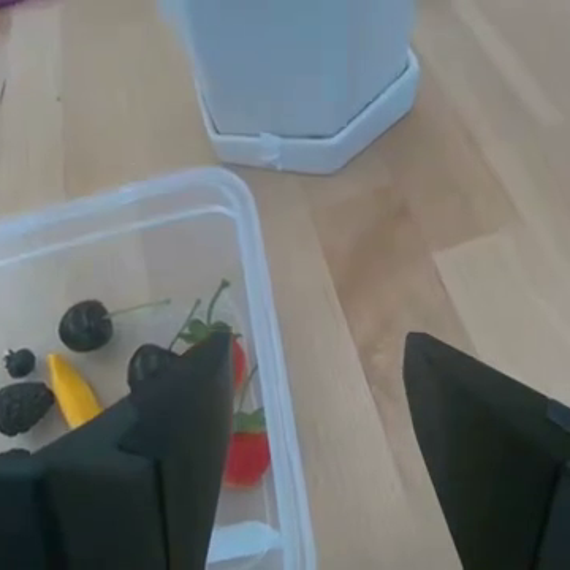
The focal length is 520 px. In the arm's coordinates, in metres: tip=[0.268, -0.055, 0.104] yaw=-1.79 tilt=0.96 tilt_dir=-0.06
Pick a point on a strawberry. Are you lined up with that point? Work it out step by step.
Strawberry: pixel (247, 461)
Spot straight below the gripper: (361, 489)
Gap right in the image ~ -0.041 m
Gap up in the image ~ 0.009 m
Image right, in the arm's axes = (cos(yaw), sin(yaw)) = (cos(-1.79), sin(-1.79)) = (-0.217, -0.976)
Image up, in the arm's axes = (-sin(yaw), cos(yaw)) = (0.976, -0.217)
Move = gap right * image right + gap up * image up = -0.041 * (-0.217, -0.976) + 0.009 * (0.976, -0.217) = (0.018, 0.038) m
New position = tip + move = (0.268, -0.055) + (0.018, 0.038) = (0.286, -0.017) m
Length of the move = sqrt(0.018**2 + 0.038**2) = 0.042 m
Lined up (within 0.02 m)? 0.042 >= 0.02, so no
